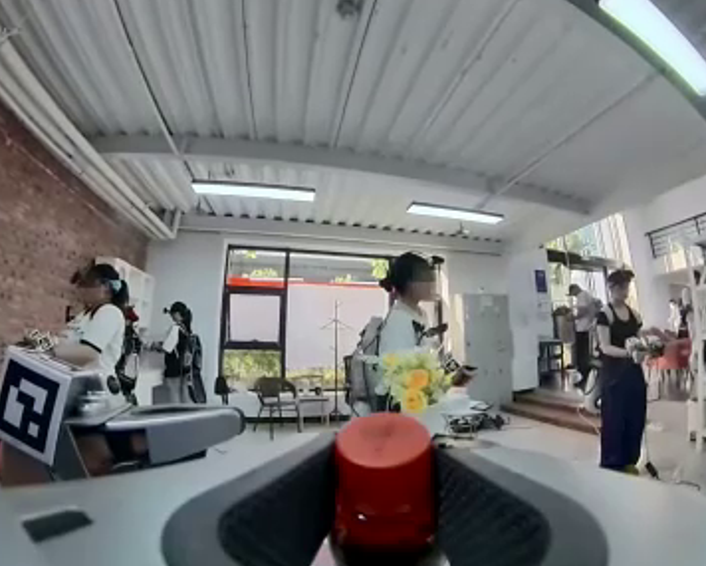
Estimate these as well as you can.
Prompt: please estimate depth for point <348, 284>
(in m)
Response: 4.46 m

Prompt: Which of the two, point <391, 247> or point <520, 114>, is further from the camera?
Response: Point <391, 247>

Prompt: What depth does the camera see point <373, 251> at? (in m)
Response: 4.60 m

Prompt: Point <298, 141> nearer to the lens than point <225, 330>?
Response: Yes

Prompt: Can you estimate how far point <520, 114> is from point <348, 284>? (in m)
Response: 3.16 m

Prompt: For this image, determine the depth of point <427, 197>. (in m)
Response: 3.67 m

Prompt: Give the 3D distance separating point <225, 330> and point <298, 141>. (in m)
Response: 2.86 m

